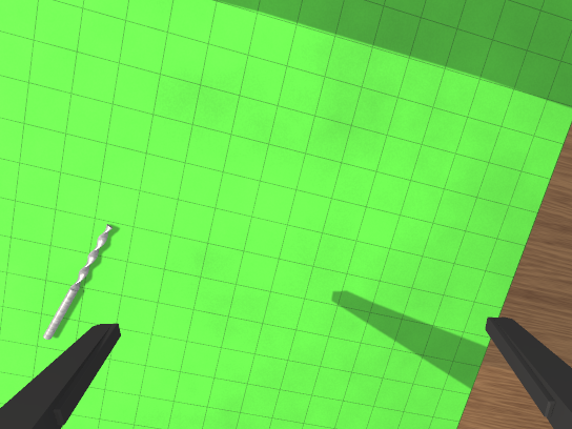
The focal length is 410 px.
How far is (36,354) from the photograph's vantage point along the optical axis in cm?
20.6

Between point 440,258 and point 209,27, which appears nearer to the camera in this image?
point 209,27

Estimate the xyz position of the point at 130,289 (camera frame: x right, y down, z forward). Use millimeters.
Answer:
(-75, 37, 201)

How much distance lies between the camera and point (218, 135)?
0.19 meters

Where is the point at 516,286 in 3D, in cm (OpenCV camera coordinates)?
(70.8, 22.1, 122.6)

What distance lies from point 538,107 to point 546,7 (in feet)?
0.14

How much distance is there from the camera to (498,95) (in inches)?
7.49

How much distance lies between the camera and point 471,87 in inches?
7.45

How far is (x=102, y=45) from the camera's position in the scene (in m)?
0.18

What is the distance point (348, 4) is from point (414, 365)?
0.594 feet

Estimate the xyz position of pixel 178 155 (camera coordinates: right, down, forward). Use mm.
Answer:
(-49, -27, 190)

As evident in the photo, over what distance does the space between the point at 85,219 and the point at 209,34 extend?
101 millimetres

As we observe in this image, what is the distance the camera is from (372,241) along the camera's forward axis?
20.2cm

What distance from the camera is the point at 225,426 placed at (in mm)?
218

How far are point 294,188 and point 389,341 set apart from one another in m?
0.10

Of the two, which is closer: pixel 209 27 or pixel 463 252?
pixel 209 27

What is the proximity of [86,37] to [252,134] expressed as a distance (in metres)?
0.08

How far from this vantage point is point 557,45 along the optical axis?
0.614ft

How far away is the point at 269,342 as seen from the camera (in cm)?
21.0

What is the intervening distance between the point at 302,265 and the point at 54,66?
0.14 m
